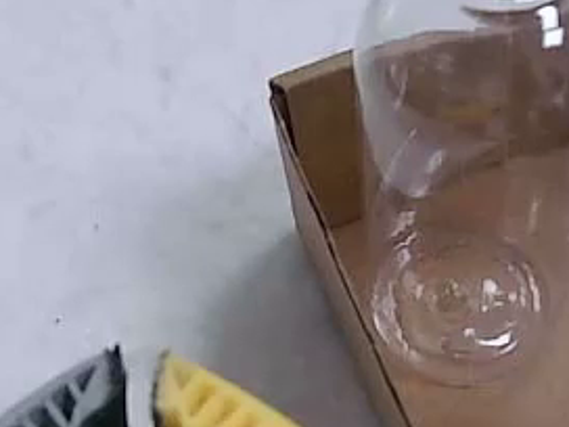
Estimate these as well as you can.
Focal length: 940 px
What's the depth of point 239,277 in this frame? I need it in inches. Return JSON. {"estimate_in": 11.0}
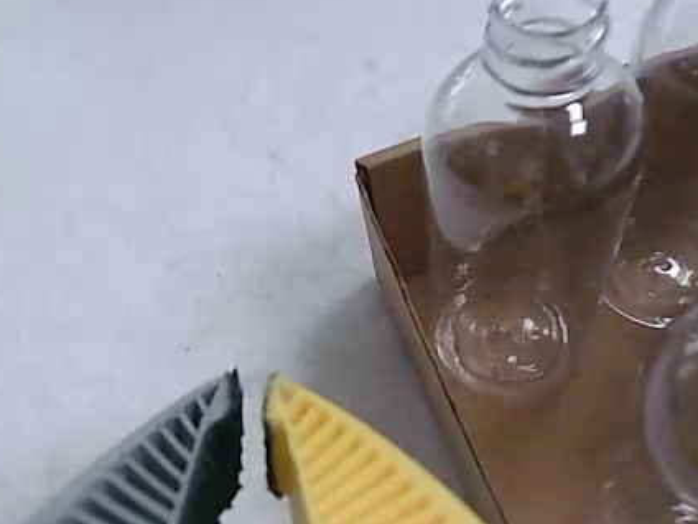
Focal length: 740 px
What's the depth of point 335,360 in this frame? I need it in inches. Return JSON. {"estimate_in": 8.7}
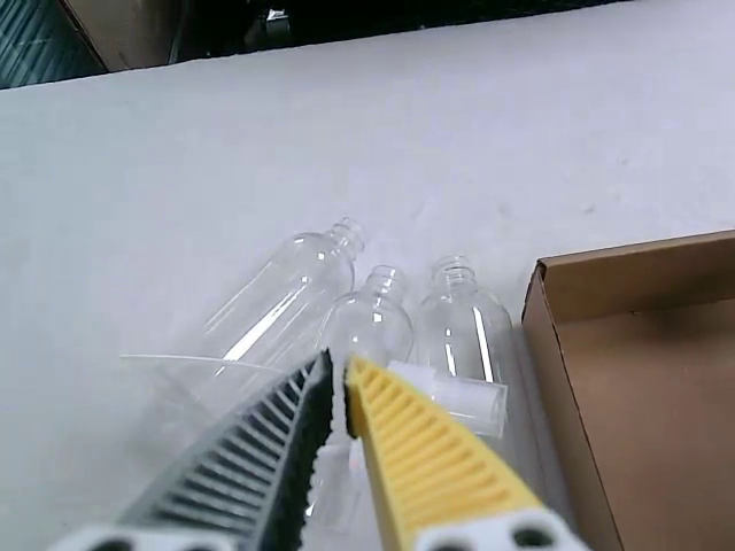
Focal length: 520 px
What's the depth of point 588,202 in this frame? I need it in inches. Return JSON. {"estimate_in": 10.8}
